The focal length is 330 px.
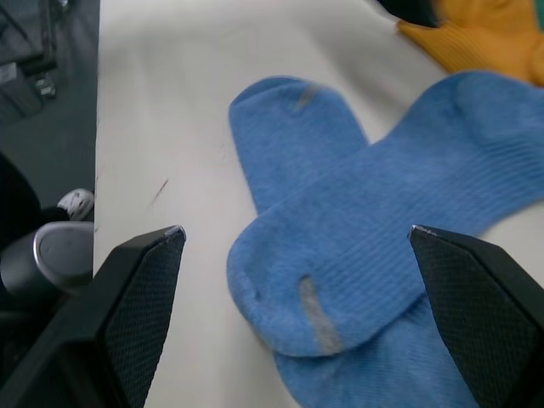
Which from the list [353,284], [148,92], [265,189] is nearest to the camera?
[353,284]

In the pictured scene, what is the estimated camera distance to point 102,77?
0.911ft

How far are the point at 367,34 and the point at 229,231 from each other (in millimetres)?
205

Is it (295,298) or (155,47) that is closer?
(295,298)

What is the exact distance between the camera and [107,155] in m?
0.225

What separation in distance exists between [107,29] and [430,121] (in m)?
0.312

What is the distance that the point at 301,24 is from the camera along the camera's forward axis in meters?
0.289

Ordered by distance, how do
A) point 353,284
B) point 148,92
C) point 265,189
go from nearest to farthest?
point 353,284 < point 265,189 < point 148,92

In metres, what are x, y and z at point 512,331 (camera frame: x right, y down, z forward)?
(0.045, 0.024, 0.061)

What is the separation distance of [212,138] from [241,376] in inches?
5.67

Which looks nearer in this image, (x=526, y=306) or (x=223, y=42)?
(x=526, y=306)

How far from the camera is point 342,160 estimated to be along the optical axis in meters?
0.191

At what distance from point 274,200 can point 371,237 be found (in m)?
0.055

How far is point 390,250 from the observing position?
154 millimetres

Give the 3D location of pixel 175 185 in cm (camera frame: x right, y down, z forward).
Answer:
(-5.9, -1.0, 20.3)

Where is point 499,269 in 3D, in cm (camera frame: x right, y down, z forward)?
(4.8, 1.4, 6.9)

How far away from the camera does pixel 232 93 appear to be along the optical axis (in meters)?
0.244

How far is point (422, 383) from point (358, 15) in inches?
11.14

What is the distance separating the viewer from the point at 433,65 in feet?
0.790

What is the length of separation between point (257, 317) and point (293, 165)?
0.089m

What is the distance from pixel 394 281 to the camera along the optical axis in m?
0.145

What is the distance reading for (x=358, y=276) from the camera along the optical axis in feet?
0.487

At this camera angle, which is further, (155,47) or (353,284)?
(155,47)
